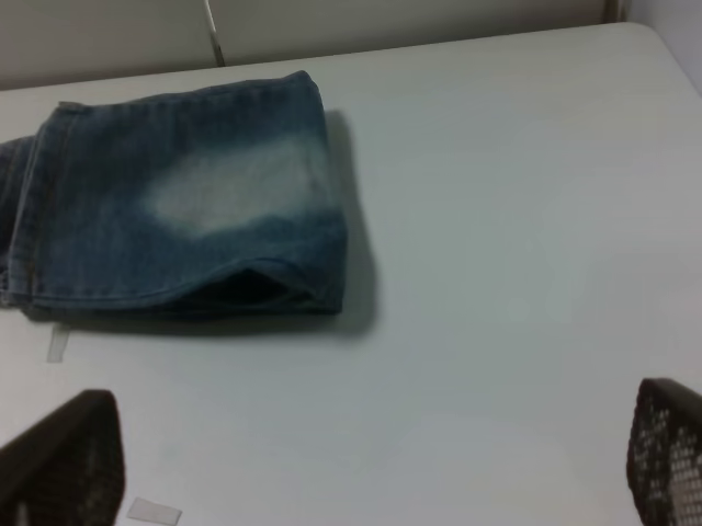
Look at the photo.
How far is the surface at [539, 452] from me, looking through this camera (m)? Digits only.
0.378

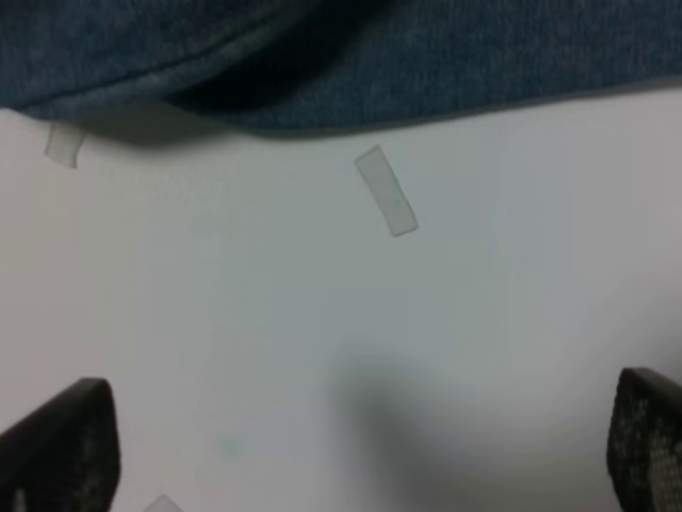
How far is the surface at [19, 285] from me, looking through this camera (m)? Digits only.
0.213

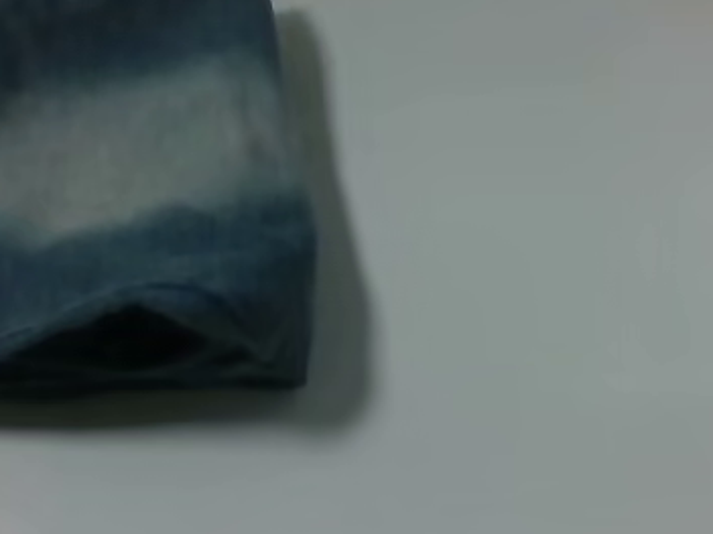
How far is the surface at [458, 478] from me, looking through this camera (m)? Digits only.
0.422

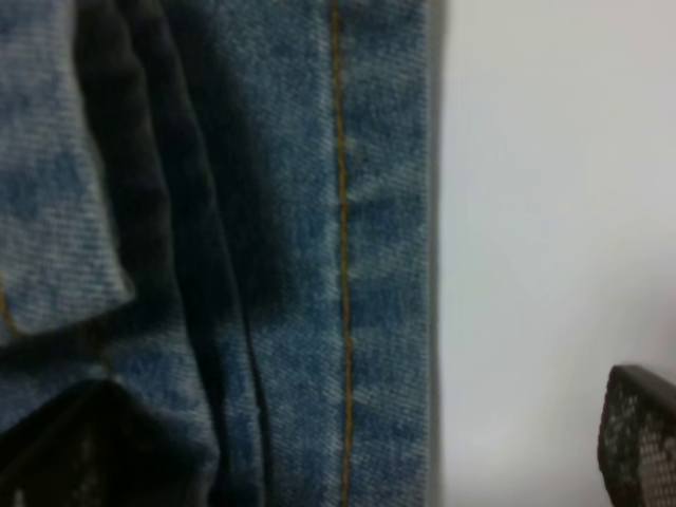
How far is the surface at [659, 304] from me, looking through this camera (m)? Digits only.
0.110

